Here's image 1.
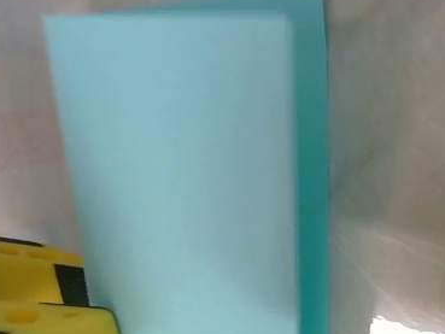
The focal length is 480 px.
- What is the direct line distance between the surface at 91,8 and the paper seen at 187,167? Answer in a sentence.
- It comes to 2.5 inches.
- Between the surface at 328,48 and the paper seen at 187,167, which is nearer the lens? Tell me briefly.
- the surface at 328,48
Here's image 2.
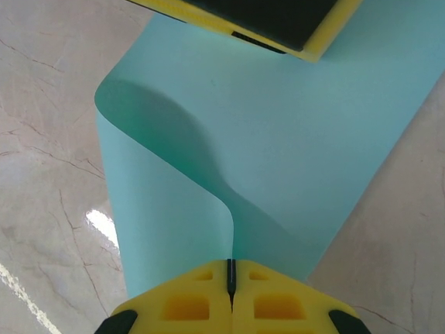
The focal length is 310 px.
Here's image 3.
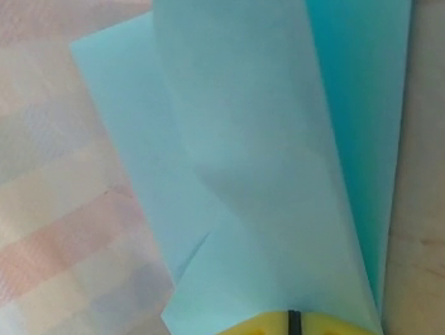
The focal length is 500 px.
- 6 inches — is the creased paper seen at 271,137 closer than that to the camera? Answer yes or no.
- yes
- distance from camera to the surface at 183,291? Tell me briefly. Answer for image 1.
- Maybe 5.5 inches.
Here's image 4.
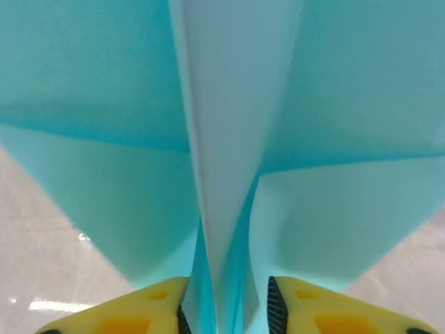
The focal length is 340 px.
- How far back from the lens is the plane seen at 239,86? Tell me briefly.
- Somewhere near 3.5 inches.
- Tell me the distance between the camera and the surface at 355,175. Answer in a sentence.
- I'd say 3.9 inches.
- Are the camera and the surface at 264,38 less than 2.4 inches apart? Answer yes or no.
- no
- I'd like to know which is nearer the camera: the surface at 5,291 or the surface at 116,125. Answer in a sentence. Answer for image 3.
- The surface at 116,125 is closer to the camera.
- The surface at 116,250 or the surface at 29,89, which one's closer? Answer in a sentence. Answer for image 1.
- I'd say the surface at 116,250.
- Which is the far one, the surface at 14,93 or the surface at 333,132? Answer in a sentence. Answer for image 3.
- The surface at 14,93 is farther.
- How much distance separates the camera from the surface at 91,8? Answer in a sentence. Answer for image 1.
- That's 6.2 inches.
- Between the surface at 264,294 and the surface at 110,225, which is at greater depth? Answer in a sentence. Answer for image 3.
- The surface at 110,225 sits farther back.
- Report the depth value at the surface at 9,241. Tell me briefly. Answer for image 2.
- Somewhere near 5.0 inches.
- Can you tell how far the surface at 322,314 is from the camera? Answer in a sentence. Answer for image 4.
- I'd estimate 2.7 inches.
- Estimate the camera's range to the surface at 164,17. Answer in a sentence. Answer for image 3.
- The depth is 3.0 inches.
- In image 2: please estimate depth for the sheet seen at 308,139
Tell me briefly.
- About 3.8 inches from the camera.
